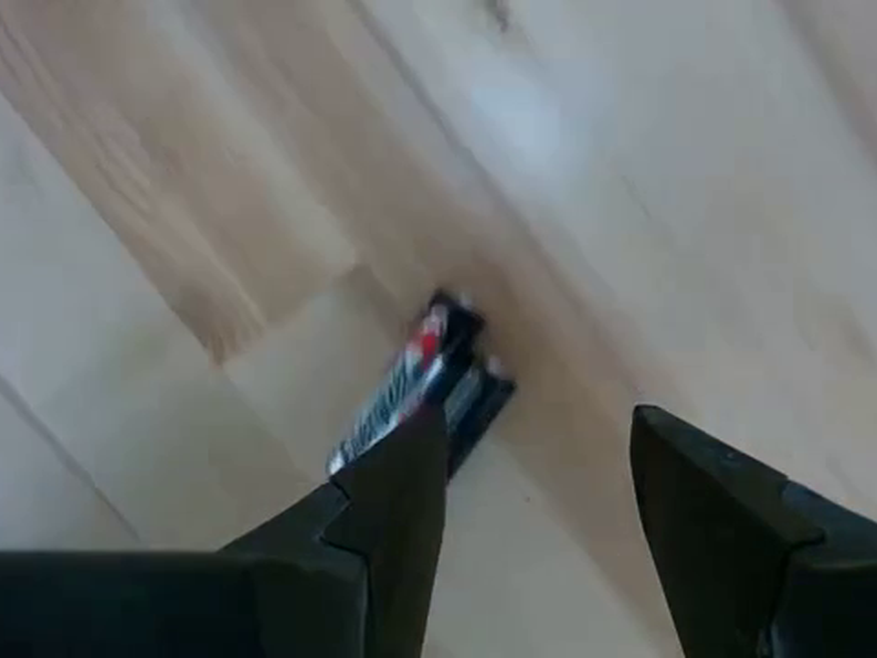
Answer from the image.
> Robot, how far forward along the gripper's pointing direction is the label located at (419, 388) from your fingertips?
approx. 0.021 m
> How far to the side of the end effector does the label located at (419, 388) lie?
left by 0.024 m
